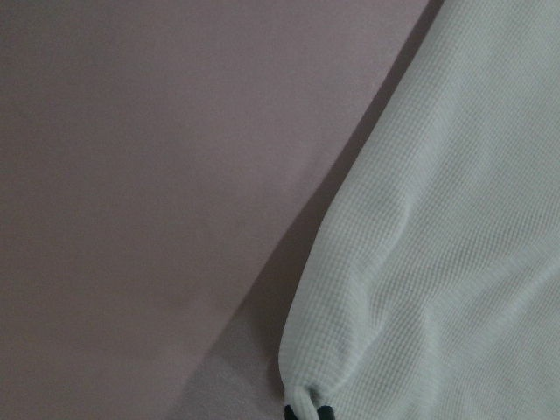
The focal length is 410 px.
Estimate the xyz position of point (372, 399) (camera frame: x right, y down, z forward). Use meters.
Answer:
(0.041, 0.083, 0.179)

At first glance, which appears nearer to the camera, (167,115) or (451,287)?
(167,115)

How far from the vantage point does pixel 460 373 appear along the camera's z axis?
0.20 m

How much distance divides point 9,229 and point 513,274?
0.740 ft

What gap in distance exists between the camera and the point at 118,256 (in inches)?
6.22

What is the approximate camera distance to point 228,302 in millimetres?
170

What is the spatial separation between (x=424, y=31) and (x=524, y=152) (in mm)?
81

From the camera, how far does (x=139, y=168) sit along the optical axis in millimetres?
159

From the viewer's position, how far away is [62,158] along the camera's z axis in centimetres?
15.1

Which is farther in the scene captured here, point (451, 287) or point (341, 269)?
point (451, 287)

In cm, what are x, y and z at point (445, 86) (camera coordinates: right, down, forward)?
(7.8, -6.0, 19.2)

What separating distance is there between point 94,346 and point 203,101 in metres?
0.10

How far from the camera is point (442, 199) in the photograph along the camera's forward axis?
192 mm

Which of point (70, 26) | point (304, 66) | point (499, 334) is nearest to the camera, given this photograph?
point (70, 26)

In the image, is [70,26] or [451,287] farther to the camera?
[451,287]

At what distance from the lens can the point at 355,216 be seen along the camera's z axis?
17.7 cm

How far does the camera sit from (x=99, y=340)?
0.516ft

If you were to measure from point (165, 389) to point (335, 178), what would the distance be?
11.3cm

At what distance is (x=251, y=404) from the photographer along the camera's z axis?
175 mm

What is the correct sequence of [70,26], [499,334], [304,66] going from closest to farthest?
[70,26]
[304,66]
[499,334]

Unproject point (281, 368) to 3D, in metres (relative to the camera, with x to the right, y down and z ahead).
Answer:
(0.000, 0.062, 0.161)

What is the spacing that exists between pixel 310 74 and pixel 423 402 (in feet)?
0.52

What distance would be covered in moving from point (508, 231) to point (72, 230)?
19.9 centimetres
